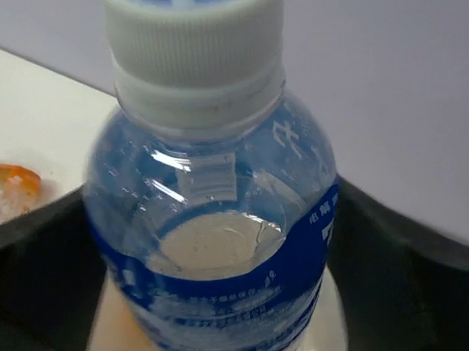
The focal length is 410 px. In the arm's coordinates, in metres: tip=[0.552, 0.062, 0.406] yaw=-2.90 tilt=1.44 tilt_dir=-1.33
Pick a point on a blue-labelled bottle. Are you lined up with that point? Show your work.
Blue-labelled bottle: pixel (211, 192)
Where the gripper would land if it went straight down: (221, 182)
Offset right in the image: about -0.003 m
Offset up in the image: about -0.015 m
Image right, in the arm's axes = (cos(yaw), sin(yaw)) = (cos(-2.90), sin(-2.90)) = (-0.971, -0.239)
Image up, in the arm's axes = (-sin(yaw), cos(yaw)) = (0.239, -0.971)
Move = offset right * image right + offset up * image up = -0.003 * (-0.971, -0.239) + (-0.015) * (0.239, -0.971) = (-0.001, 0.015) m
Goal = tip + move = (0.552, 0.062) + (-0.001, 0.015) = (0.551, 0.077) m
Distance to move = sqrt((-0.001)^2 + 0.015^2) = 0.015 m
Lined up (within 0.02 m)? 0.015 < 0.02, so yes
